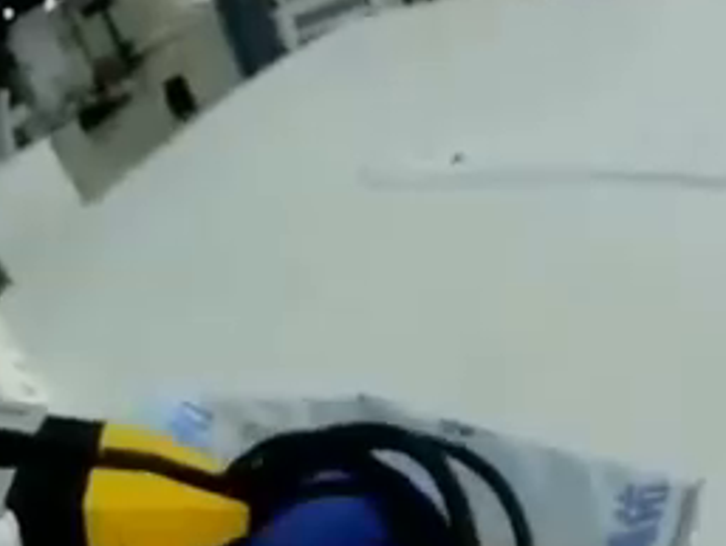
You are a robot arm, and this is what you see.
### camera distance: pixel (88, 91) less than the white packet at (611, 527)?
No.

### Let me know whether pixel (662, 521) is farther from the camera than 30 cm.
No.

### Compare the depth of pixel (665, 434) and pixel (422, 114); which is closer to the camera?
Pixel (665, 434).

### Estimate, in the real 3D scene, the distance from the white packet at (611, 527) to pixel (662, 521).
1.6 cm.

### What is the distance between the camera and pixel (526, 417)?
19.8 cm.

